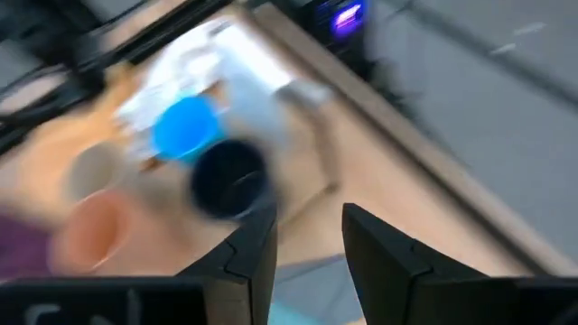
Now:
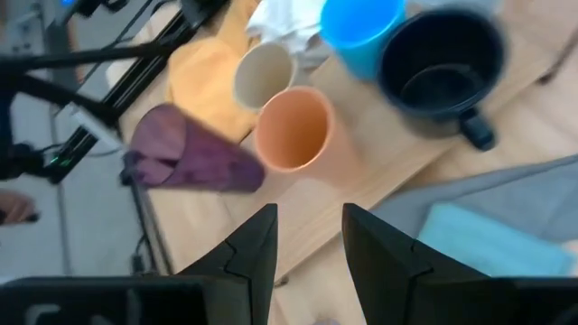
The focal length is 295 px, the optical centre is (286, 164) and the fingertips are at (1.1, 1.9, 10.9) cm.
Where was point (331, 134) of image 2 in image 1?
[129, 237]
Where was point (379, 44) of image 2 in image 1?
[193, 159]
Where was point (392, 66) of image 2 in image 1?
[203, 180]
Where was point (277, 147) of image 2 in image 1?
[82, 244]
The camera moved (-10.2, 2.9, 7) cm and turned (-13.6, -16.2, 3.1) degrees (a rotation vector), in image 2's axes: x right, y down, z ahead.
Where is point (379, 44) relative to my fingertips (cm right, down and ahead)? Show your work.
In image 1: (193, 159)
Lens distortion: small
Corrected for the turn = (193, 159) rotated by (13.6, 16.2, -3.1) degrees = (276, 92)
Disparity in x = 276 - 379 = -103 px
Pixels from centre = 276 - 286 = -10 px
Depth = (focal length × move right - pixels from centre × move ahead) / disparity = (295 × (-10.2) - (-10) × 7) / (-103) = (-3009 - (-70)) / (-103) = -2939 / (-103) = 28.5 cm
Right of the camera = (x - centre x) × depth / focal length = (379 - 286) × 28.5 / 295 = 9.0 cm
Down from the camera = (y - centre y) × depth / focal length = (44 - 164) × 28.5 / 295 = -11.6 cm
From the fingertips = (right, down, depth) - fingertips = (9.0, -11.6, 28.5) - (1.1, 1.9, 10.9) = (7.9, -13.5, 17.6) cm
Would closing now pinch that exact spot? no
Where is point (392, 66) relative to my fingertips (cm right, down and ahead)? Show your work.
In image 1: (203, 180)
Lens distortion: small
Corrected for the turn = (203, 180) rotated by (13.6, 16.2, -3.1) degrees = (287, 112)
Disparity in x = 287 - 392 = -105 px
Pixels from centre = 287 - 286 = 1 px
Depth = (focal length × move right - pixels from centre × move ahead) / disparity = (295 × (-10.2) - 1 × 7) / (-105) = (-3009 - 7) / (-105) = -3016 / (-105) = 28.7 cm
Right of the camera = (x - centre x) × depth / focal length = (392 - 286) × 28.7 / 295 = 10.3 cm
Down from the camera = (y - centre y) × depth / focal length = (66 - 164) × 28.7 / 295 = -9.5 cm
From the fingertips = (right, down, depth) - fingertips = (10.3, -9.5, 28.7) - (1.1, 1.9, 10.9) = (9.2, -11.4, 17.8) cm
Would closing now pinch that exact spot? no
